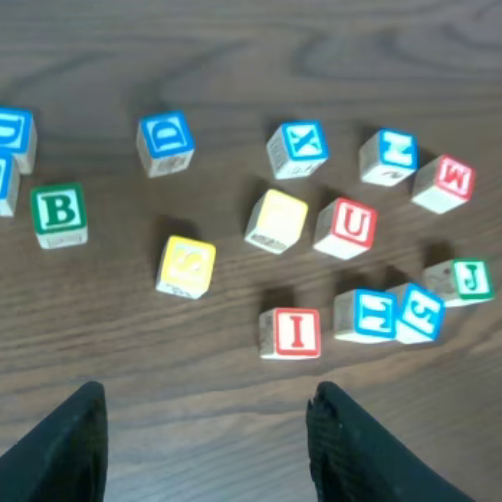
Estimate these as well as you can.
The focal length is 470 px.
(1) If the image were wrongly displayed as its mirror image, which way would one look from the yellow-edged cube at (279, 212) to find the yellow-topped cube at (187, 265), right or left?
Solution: right
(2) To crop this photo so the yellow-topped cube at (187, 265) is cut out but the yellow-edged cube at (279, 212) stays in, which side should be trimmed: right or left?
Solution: left
